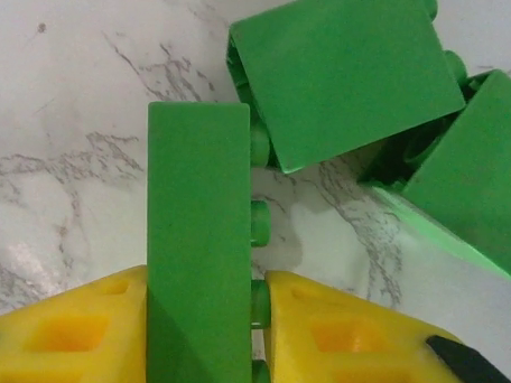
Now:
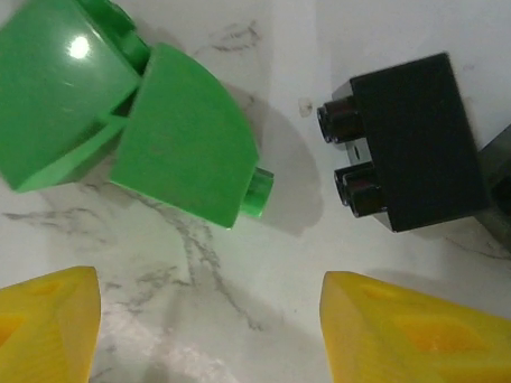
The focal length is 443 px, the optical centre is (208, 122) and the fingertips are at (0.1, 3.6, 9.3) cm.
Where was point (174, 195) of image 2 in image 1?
[472, 233]
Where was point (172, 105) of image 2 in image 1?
[495, 141]
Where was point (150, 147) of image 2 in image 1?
[460, 175]
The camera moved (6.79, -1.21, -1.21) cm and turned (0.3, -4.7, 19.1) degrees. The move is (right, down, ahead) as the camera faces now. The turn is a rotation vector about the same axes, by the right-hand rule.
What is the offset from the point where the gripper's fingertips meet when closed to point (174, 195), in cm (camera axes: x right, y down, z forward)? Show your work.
In image 1: (472, 233)
Lens distortion: small
Corrected for the turn = (472, 233) rotated by (-0.3, 4.7, -19.1) degrees = (548, 138)
Disparity in x = 548 − 174 = 374 px
Pixels from centre = 548 − 208 = 340 px
Depth = (focal length × move right − pixels from centre × move ahead) ÷ disparity = (443 × 6.79 − 340 × (-1.21)) ÷ 374 = (3007.97 − (-411.4)) ÷ 374 = 3419.37 ÷ 374 = 9.1 cm
Right of the camera = (x − centre x) × depth ÷ focal length = (174 − 208) × 9.1 ÷ 443 = -0.7 cm
Down from the camera = (y − centre y) × depth ÷ focal length = (195 − 122) × 9.1 ÷ 443 = 1.5 cm
From the fingertips = (right, down, depth) − fingertips = (-0.7, 1.5, 9.1) − (0.1, 3.6, 9.3) = (-0.8, -2.1, -0.2) cm
Would closing now pinch that exact spot? no
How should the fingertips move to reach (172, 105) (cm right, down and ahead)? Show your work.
In image 1: (495, 141)
Lens distortion: small
Corrected for the turn = (495, 141) rotated by (-0.3, 4.7, -19.1) degrees = (539, 38)
Disparity in x = 539 − 172 = 367 px
Pixels from centre = 539 − 208 = 331 px
Depth = (focal length × move right − pixels from centre × move ahead) ÷ disparity = (443 × 6.79 − 331 × (-1.21)) ÷ 367 = (3007.97 − (-400.51)) ÷ 367 = 3408.48 ÷ 367 = 9.3 cm
Right of the camera = (x − centre x) × depth ÷ focal length = (172 − 208) × 9.3 ÷ 443 = -0.8 cm
Down from the camera = (y − centre y) × depth ÷ focal length = (105 − 122) × 9.3 ÷ 443 = -0.4 cm
From the fingertips = (right, down, depth) − fingertips = (-0.8, -0.4, 9.3) − (0.1, 3.6, 9.3) = (-0.9, -4.0, 0.0) cm
Would closing now pinch that exact spot? no
